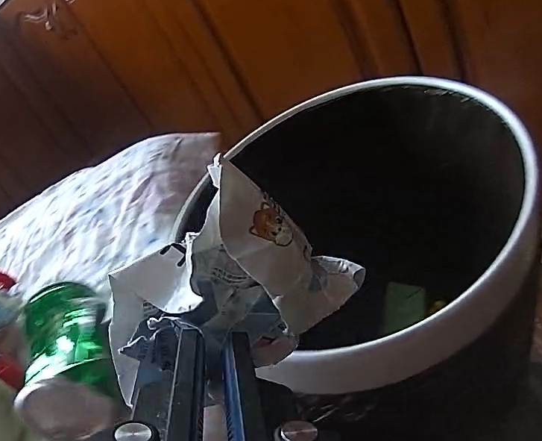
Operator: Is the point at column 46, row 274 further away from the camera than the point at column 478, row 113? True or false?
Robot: True.
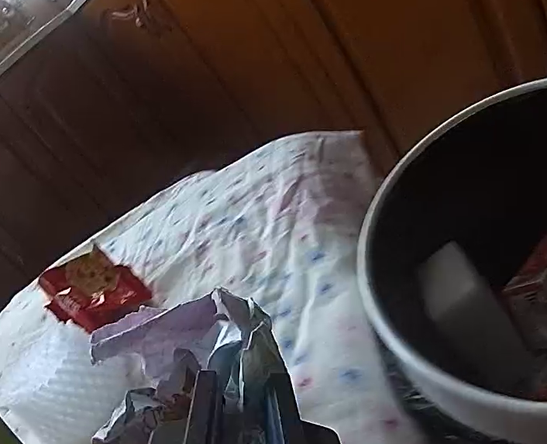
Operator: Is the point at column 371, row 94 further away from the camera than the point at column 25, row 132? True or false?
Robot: False.
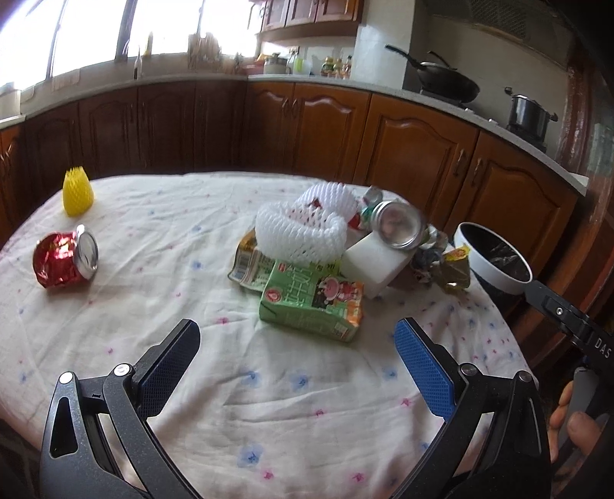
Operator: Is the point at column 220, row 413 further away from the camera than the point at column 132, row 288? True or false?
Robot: False.
